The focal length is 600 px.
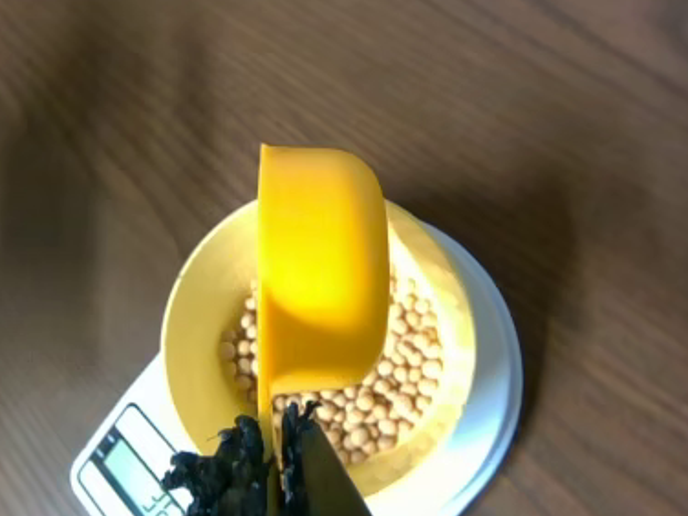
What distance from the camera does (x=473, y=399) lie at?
24.3cm

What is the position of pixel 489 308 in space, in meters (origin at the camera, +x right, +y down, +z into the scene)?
(0.057, 0.020, 0.251)

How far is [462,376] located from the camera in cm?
20.3

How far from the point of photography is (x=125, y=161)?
358 millimetres

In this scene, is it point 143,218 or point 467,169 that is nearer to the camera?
point 467,169

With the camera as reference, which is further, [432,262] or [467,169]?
[467,169]

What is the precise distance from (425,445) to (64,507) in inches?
8.65

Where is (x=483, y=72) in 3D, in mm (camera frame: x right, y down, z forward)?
(71, -96, 321)

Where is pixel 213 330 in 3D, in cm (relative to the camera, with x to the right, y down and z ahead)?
(-5.7, 3.1, 25.1)

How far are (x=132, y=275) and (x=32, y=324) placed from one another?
75mm

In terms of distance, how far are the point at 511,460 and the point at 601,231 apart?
0.362 feet

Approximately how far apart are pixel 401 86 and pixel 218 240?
0.15 m

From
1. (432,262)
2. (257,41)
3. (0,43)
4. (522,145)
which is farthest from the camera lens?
(0,43)

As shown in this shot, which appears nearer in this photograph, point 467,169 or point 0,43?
point 467,169

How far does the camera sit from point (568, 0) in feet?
1.05

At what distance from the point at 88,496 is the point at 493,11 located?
33.2 centimetres

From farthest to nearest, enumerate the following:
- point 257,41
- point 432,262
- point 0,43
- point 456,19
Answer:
point 0,43 → point 257,41 → point 456,19 → point 432,262

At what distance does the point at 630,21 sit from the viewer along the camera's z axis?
1.020 ft

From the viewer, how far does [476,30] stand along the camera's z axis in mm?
327

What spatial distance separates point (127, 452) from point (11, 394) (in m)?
0.10

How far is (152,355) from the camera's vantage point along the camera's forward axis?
1.050ft

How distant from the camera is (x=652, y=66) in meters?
0.30

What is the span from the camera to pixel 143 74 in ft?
1.22
